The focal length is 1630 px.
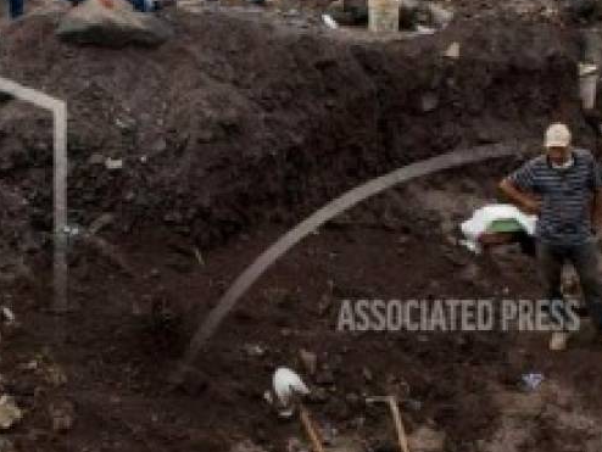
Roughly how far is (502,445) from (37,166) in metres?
4.05

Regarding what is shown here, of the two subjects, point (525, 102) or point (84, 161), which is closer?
point (84, 161)

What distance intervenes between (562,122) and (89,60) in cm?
455

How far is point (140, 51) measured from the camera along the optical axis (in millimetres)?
13404

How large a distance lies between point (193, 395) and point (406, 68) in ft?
14.7

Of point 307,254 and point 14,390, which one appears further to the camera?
point 307,254

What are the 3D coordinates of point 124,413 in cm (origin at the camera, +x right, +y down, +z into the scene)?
(-118, 126, 1087)

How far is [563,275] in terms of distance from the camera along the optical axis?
13.6 metres

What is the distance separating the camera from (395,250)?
13.5 metres

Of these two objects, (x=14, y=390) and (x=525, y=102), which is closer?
(x=14, y=390)

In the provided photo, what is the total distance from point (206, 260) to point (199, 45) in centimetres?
209

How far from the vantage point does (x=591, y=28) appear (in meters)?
15.9

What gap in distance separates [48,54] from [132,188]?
1466mm

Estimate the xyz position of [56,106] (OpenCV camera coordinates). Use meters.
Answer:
(-1.90, -0.93, 12.65)

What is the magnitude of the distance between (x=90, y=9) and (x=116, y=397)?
3734mm

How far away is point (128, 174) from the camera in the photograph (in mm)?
12520

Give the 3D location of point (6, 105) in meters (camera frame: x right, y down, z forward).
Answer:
(-2.30, -0.94, 12.71)

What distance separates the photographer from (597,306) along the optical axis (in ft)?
39.6

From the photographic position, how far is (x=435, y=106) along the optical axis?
1465 centimetres

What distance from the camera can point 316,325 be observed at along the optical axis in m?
12.4

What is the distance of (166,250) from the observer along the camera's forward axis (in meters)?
12.4
